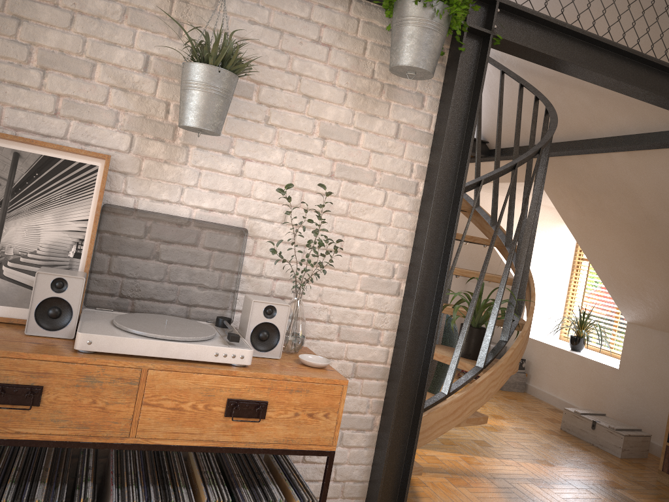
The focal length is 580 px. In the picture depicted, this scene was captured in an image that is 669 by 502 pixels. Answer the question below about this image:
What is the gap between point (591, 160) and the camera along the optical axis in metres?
4.42

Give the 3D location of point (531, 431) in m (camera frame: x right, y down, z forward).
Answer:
(1.76, 1.82, 5.16)

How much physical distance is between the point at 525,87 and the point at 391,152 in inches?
82.8

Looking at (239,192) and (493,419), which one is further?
(493,419)

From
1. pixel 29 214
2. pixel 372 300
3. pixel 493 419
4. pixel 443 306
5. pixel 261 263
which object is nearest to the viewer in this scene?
pixel 29 214

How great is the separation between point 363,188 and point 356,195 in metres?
0.04

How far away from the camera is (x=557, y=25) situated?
2.53m

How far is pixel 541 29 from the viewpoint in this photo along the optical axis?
101 inches

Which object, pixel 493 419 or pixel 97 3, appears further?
pixel 493 419

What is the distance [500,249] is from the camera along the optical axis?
4.08 metres

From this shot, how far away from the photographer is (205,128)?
1865 millimetres

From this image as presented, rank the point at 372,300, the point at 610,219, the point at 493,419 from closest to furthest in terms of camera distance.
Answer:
1. the point at 372,300
2. the point at 610,219
3. the point at 493,419

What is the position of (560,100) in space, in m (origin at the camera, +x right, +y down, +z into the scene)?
(1.66, -0.92, 4.23)

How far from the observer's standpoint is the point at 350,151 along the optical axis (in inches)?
90.9

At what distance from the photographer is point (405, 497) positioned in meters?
2.39

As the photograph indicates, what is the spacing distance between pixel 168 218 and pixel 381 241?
0.86 m

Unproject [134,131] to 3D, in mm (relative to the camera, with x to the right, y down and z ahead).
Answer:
(-697, -332, 2015)

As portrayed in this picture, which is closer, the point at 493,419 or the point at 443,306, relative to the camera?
the point at 443,306

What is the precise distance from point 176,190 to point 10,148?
0.53 m

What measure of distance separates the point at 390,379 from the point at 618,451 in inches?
137

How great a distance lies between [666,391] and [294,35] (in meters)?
4.80

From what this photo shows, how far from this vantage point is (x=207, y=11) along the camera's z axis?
2081mm

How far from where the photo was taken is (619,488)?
412cm
